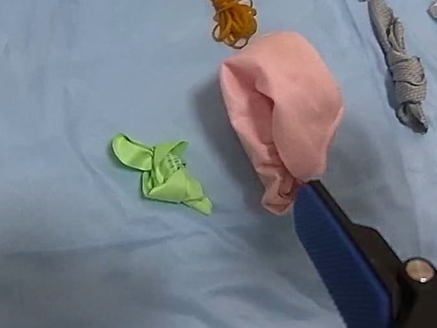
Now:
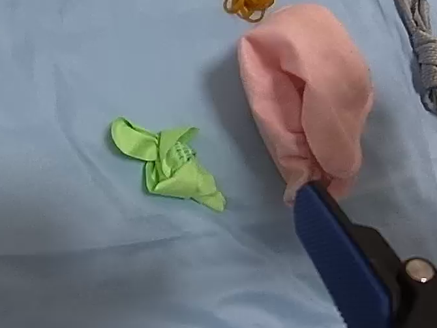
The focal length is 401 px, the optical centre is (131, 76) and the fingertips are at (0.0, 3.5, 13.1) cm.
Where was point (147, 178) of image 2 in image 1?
[144, 185]
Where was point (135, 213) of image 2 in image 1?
[133, 215]
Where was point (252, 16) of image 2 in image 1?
[237, 43]
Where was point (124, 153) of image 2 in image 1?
[124, 164]
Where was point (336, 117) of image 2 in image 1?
[302, 131]
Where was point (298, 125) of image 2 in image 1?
[269, 137]
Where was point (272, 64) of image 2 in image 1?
[248, 86]
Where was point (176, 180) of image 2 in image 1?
[168, 186]
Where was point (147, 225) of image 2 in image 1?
[143, 226]
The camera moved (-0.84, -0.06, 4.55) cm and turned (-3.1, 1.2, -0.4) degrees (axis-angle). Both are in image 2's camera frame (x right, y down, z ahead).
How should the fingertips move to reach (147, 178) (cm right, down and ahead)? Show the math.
Match in image 1: (144, 185)
Lens distortion: small
Without the rotation = (144, 185) rotated by (3.1, -1.2, 0.4) degrees = (135, 162)
Disparity in y = 162 - 178 = -16 px
Pixels from centre = 162 - 76 = 86 px
Depth = (focal length * move down - pixels from centre * move ahead) / disparity = (401 * (-0.06) - 86 * 4.55) / (-16) = (-24.06 - 391.3) / (-16) = -415.36 / (-16) = 26.0 cm
Right of the camera = (x - centre x) * depth / focal length = (147 - 131) * 26.0 / 401 = 1.0 cm
Down from the camera = (y - centre y) * depth / focal length = (178 - 76) * 26.0 / 401 = 6.6 cm
From the fingertips = (right, down, depth) - fingertips = (1.0, 6.6, 26.0) - (0.0, 3.5, 13.1) = (1.0, 3.1, 12.9) cm
Between the fingers? no
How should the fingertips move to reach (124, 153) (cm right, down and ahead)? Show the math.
Match in image 1: (124, 164)
Lens distortion: small
Without the rotation = (124, 164) rotated by (3.1, -1.2, 0.4) degrees = (115, 141)
Disparity in y = 141 - 153 = -12 px
Pixels from centre = 141 - 76 = 65 px
Depth = (focal length * move down - pixels from centre * move ahead) / disparity = (401 * (-0.06) - 65 * 4.55) / (-12) = (-24.06 - 295.75) / (-12) = -319.81 / (-12) = 26.7 cm
Right of the camera = (x - centre x) * depth / focal length = (124 - 131) * 26.7 / 401 = -0.5 cm
Down from the camera = (y - centre y) * depth / focal length = (153 - 76) * 26.7 / 401 = 5.1 cm
From the fingertips = (right, down, depth) - fingertips = (-0.5, 5.1, 26.7) - (0.0, 3.5, 13.1) = (-0.5, 1.6, 13.6) cm
Between the fingers? no
